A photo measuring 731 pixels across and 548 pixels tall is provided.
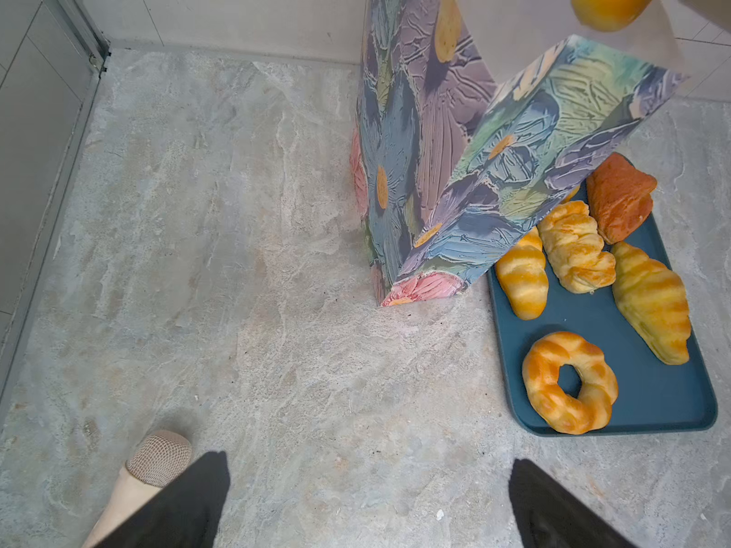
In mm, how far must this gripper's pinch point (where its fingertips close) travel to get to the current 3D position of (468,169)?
142

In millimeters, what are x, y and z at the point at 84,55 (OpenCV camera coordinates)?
(-413, -300, 478)

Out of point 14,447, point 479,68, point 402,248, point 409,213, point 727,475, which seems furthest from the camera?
point 727,475

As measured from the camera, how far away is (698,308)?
1.387 feet

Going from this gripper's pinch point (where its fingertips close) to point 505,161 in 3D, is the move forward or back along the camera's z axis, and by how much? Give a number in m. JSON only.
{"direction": "forward", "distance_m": 0.077}

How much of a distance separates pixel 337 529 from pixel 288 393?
0.428ft

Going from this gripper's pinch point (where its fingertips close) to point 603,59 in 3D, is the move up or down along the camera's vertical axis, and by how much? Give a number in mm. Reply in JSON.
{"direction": "up", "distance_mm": 137}

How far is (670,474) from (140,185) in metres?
0.708

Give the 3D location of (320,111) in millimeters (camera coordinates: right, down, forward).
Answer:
(-67, -222, 466)

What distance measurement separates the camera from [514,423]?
338 mm

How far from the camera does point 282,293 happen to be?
14.24 inches

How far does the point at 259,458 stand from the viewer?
0.981 ft

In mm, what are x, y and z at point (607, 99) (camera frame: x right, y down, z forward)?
(113, -76, 146)

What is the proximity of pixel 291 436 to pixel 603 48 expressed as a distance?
0.346m

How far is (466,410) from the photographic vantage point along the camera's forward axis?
337 millimetres

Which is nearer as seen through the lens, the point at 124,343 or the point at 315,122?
the point at 124,343

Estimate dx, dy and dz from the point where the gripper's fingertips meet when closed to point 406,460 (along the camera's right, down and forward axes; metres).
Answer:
(0.042, 0.128, 0.221)

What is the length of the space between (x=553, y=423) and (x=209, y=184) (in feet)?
1.596

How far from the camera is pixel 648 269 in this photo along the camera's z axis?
1.238 ft

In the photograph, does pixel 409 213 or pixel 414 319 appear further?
pixel 414 319

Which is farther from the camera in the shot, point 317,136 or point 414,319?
point 317,136

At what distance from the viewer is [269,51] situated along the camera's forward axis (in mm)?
513

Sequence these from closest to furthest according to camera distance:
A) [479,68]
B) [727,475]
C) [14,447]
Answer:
[479,68], [14,447], [727,475]

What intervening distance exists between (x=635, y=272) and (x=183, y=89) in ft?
2.126

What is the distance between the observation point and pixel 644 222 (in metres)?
0.458

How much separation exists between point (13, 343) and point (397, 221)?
42.9 centimetres

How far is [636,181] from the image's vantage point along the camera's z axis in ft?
1.379
